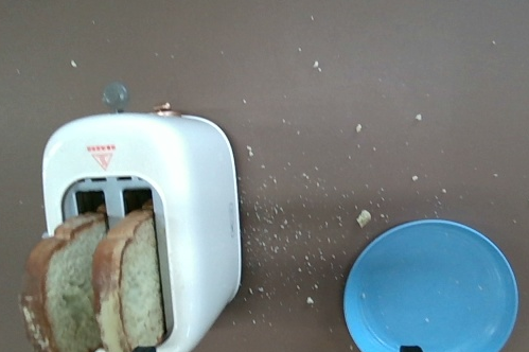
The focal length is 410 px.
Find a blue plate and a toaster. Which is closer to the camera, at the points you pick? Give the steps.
Blue plate: at (430, 285), depth ≈ 48.7 cm
Toaster: at (119, 160), depth ≈ 32.8 cm
Compare the depths: 32.8 < 48.7
Answer: toaster
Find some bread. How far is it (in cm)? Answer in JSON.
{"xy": [55, 298], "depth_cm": 28.7}
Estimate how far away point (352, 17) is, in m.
0.453
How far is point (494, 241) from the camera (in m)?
0.480
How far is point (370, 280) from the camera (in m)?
0.490
